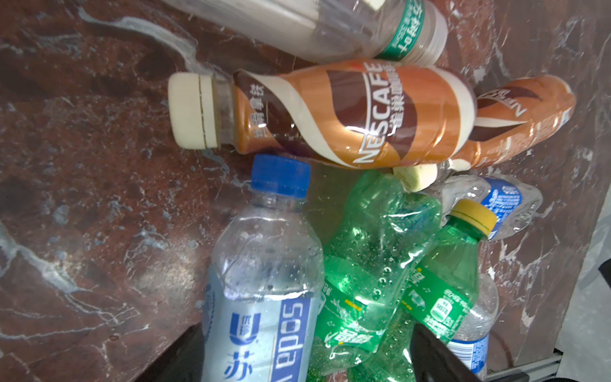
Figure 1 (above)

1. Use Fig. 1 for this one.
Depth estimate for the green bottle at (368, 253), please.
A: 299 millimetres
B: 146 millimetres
B
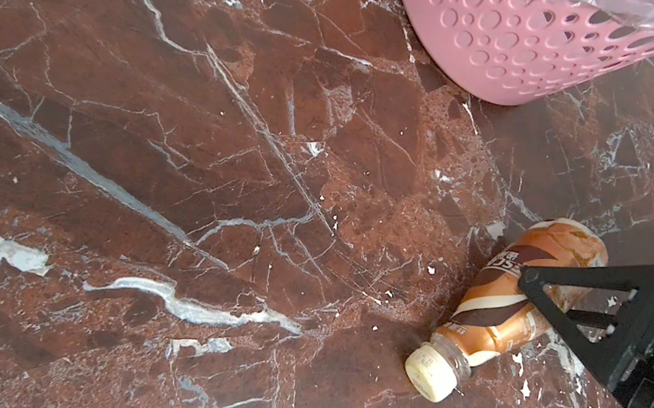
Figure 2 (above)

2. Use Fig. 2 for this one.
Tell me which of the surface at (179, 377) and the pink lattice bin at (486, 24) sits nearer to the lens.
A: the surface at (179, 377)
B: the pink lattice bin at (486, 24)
A
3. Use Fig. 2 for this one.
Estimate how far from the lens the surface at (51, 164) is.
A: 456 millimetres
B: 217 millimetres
B
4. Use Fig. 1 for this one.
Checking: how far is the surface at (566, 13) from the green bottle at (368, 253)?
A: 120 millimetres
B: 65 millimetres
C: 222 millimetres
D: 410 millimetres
D
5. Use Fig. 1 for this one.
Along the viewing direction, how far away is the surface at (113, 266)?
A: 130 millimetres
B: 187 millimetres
A
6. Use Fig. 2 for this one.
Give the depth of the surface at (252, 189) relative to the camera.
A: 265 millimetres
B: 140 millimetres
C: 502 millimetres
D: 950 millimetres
A
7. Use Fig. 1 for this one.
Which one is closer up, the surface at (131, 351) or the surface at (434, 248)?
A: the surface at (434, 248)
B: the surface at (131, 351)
B
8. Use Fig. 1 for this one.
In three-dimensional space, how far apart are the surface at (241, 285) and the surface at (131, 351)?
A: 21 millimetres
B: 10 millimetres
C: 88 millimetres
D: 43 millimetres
C
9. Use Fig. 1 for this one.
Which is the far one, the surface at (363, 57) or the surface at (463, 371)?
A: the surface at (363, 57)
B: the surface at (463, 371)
A
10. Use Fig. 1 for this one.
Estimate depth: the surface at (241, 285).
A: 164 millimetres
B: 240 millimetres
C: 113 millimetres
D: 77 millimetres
C
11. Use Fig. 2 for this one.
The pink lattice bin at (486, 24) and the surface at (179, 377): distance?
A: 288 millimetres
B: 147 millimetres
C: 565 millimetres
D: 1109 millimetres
A
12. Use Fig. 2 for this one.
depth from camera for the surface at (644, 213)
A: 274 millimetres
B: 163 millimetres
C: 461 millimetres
C
